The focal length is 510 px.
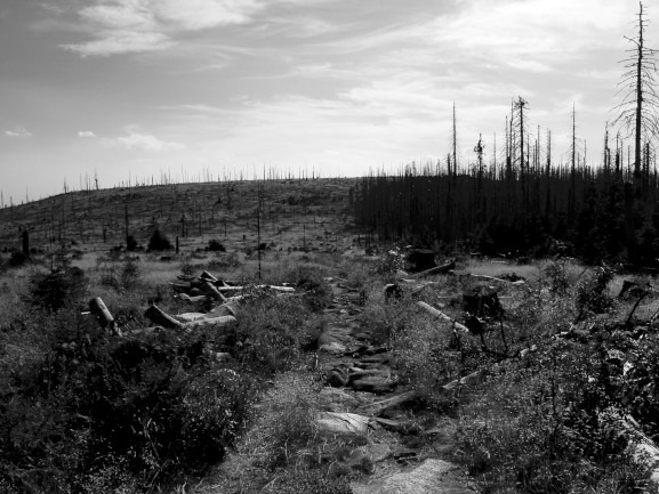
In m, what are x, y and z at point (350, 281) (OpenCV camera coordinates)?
(0.72, 1.20, 17.73)

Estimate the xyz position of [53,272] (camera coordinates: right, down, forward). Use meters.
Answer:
(-5.95, 0.54, 10.94)

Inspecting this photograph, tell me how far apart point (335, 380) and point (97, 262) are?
22739 millimetres

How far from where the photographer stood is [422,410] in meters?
6.14

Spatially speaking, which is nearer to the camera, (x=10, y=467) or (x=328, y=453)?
(x=10, y=467)

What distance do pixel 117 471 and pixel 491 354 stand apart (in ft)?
16.5

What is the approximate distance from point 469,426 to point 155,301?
9528 mm

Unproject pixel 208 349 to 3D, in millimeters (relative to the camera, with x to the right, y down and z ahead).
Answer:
(-1578, 1341, 6606)

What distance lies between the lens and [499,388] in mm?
5551

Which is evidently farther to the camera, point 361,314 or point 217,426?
point 361,314

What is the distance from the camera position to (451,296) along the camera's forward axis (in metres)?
13.6

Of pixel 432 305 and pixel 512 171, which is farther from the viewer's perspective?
pixel 512 171

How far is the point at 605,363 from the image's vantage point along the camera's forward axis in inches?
191

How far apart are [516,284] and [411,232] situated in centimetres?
2978

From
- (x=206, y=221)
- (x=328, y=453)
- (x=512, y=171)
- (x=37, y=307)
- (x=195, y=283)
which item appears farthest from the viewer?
(x=206, y=221)

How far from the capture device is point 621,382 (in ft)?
16.0

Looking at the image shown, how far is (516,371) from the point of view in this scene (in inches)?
237

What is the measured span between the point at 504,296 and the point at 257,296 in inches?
251

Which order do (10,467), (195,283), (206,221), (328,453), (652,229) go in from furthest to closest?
(206,221), (652,229), (195,283), (328,453), (10,467)

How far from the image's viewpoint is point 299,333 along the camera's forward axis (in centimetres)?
943

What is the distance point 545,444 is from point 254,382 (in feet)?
10.7

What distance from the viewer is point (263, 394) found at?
6409 mm

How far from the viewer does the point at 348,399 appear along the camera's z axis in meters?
6.78
